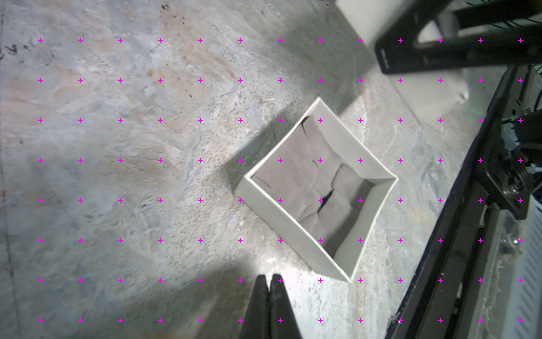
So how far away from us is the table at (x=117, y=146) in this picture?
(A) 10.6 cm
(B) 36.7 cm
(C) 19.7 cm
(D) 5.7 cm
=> A
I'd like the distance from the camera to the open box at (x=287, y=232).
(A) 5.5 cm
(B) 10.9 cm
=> B
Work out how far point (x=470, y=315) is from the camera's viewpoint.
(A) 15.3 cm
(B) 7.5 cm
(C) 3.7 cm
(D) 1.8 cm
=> A
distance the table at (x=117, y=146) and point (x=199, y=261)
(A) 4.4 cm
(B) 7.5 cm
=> B
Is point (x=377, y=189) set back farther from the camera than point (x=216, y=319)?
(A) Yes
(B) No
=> A
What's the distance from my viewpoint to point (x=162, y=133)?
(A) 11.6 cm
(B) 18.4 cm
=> A
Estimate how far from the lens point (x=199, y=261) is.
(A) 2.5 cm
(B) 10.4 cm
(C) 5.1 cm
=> B
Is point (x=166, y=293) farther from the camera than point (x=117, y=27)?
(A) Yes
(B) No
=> B
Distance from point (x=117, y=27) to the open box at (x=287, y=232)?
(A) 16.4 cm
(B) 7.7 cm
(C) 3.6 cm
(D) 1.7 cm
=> A
